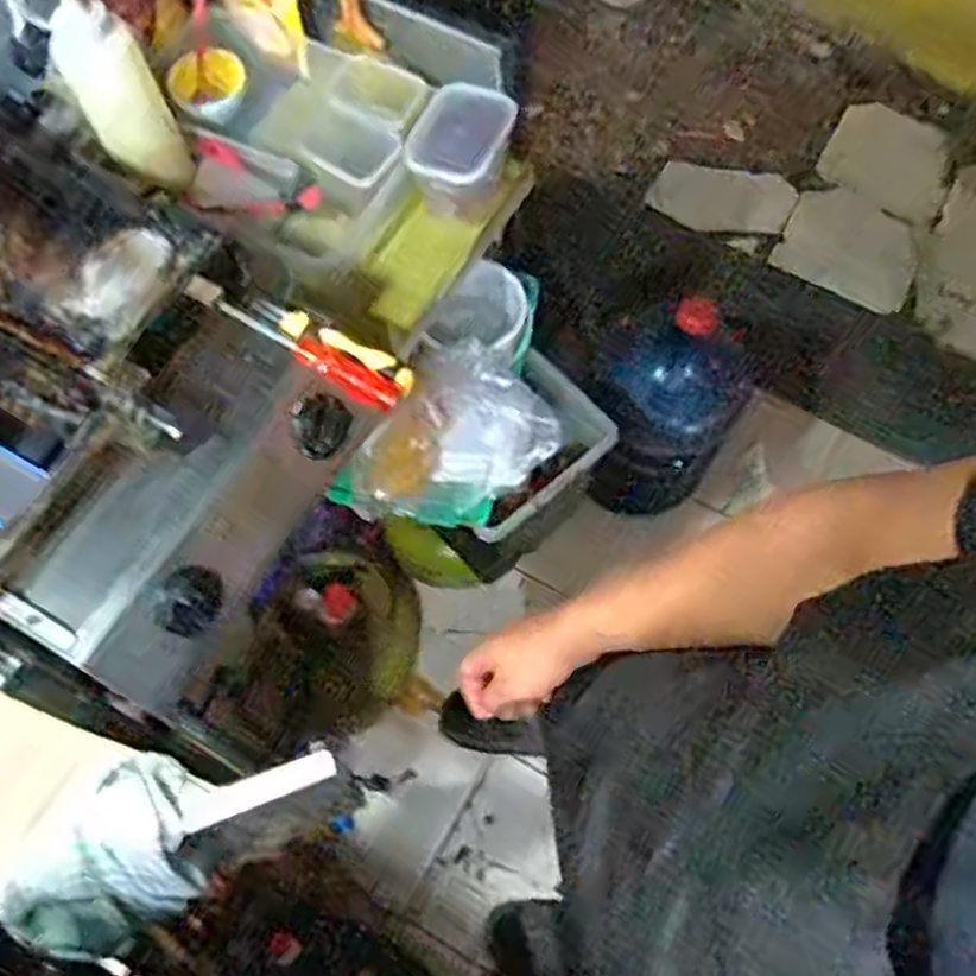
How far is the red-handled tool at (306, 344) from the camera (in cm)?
70.1
